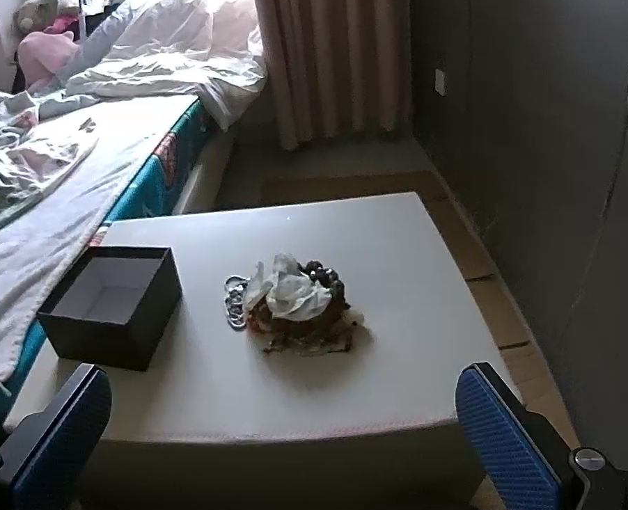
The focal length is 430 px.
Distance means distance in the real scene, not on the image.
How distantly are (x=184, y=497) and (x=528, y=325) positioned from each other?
0.887m

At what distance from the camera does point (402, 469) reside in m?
0.307

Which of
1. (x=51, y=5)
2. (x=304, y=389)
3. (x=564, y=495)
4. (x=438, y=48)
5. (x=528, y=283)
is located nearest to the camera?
(x=564, y=495)

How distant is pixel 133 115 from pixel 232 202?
536 millimetres

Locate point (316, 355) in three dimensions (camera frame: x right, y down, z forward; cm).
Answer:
(0.3, 8.7, 36.4)

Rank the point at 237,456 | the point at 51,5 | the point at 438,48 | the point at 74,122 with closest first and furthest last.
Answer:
the point at 237,456 → the point at 74,122 → the point at 438,48 → the point at 51,5

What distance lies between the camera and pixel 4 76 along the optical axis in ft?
5.545

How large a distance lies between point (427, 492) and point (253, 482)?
14.7cm

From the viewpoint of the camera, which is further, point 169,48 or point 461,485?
point 169,48

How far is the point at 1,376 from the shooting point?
12.91 inches

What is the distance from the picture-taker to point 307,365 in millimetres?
355

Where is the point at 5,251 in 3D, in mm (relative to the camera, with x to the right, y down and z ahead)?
(-464, -3, 528)

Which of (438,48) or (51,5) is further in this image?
(51,5)

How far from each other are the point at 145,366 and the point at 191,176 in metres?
0.862

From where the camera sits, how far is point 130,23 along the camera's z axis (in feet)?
5.237

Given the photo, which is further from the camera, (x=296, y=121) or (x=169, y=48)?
(x=296, y=121)

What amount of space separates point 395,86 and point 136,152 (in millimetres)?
1340

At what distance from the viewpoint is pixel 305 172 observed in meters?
1.707

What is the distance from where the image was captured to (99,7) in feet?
6.362

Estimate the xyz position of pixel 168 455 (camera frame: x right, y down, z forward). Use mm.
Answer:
(-110, 156, 293)

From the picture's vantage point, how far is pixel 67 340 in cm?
34.5

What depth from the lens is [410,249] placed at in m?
0.481

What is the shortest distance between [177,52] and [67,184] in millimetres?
1014
